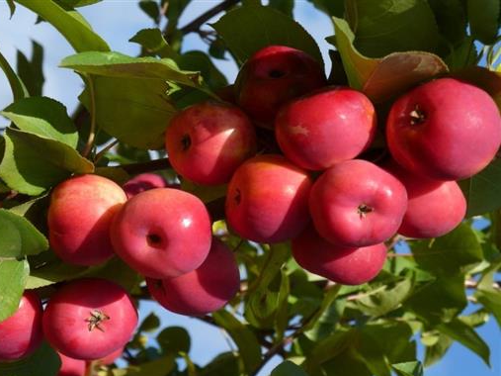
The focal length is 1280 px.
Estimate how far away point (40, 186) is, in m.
0.64
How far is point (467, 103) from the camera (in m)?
0.56
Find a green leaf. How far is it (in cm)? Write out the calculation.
Position in the image: (383, 68)
Edges: (340, 54), (447, 71)
Size in pixels = √((447 - 340)² + (71 - 54)²) = 108 px
Real size ≈ 5.0 cm
Distance = focal length · real size / size in pixels = 1280 · 5.0 / 108 = 59.3 cm
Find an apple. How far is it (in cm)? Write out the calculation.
Position in the image: (444, 130)
Edges: (386, 133), (500, 127)
Size in pixels = √((500 - 386)² + (133 - 127)²) = 114 px
Real size ≈ 5.1 cm
Distance = focal length · real size / size in pixels = 1280 · 5.1 / 114 = 57.3 cm
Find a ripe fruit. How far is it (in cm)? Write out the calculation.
Position in the image: (325, 128)
Edges: (279, 142), (375, 112)
Size in pixels = √((375 - 279)² + (142 - 112)²) = 101 px
Real size ≈ 4.6 cm
Distance = focal length · real size / size in pixels = 1280 · 4.6 / 101 = 58.3 cm
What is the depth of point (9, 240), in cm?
61.0
